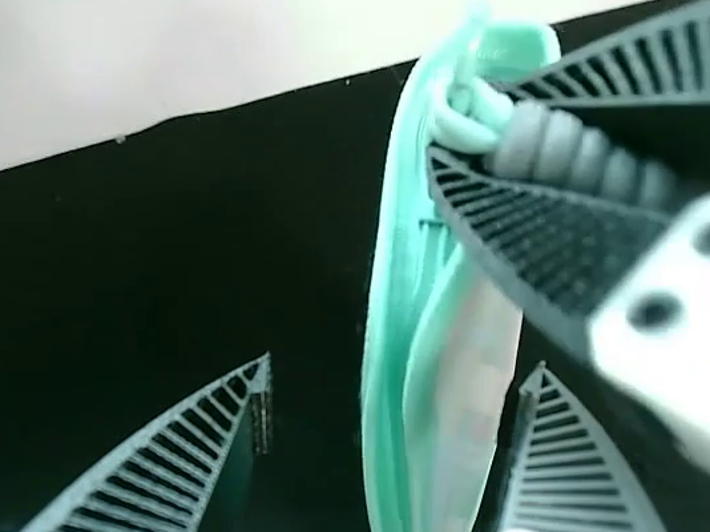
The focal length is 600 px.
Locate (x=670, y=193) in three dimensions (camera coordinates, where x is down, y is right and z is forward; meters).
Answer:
(-0.013, 0.058, 0.115)

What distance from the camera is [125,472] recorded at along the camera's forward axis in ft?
0.298

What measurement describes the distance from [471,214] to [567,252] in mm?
26

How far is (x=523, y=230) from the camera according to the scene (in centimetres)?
10.9

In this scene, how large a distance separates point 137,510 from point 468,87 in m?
0.106

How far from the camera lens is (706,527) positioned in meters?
0.276

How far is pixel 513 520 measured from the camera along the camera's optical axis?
3.40 inches

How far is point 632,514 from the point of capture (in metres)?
0.087

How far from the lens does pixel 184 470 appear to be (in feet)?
0.308

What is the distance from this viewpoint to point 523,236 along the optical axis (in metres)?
0.108

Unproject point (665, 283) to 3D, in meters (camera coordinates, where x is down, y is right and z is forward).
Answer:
(0.002, 0.037, 0.074)

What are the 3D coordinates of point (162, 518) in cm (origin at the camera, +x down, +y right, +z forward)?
(3.7, -2.8, 8.5)

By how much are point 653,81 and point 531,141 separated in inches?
1.30

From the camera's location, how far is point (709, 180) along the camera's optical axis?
117 millimetres

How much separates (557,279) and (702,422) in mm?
35

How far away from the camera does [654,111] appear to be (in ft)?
0.385
